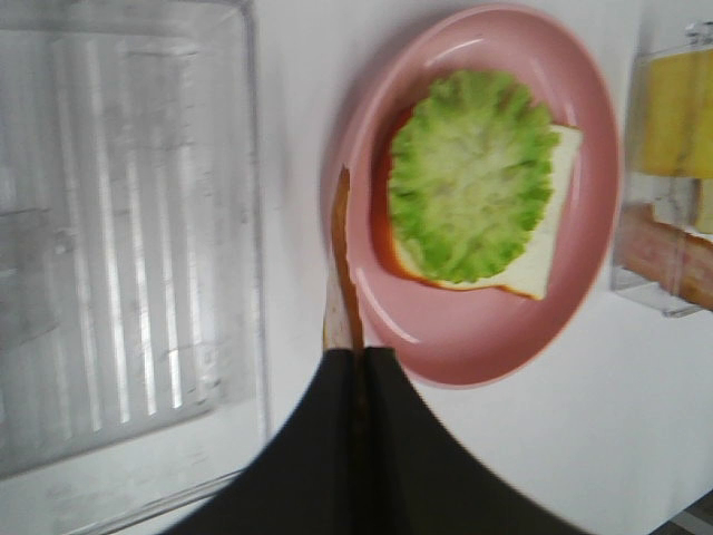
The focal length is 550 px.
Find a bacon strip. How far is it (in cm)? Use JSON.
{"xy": [652, 244], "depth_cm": 39.4}
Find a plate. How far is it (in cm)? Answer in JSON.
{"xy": [474, 337], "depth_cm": 34.8}
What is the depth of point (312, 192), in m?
0.28
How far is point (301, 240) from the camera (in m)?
0.28
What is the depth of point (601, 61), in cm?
37.9
